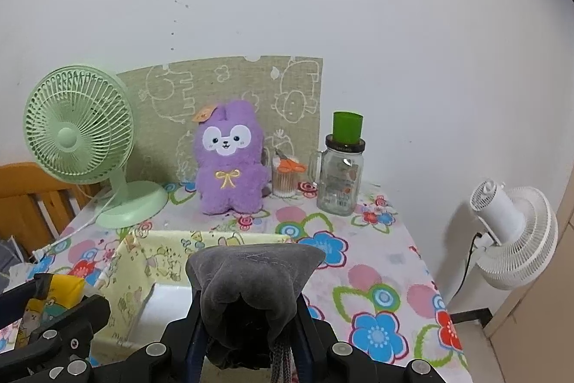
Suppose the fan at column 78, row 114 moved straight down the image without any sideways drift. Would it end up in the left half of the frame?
yes
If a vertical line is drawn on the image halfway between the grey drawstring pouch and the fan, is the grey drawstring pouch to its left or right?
right
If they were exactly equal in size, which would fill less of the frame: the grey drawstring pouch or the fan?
the fan
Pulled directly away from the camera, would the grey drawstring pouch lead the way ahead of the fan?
no
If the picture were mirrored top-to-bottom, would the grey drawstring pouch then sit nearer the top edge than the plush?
yes
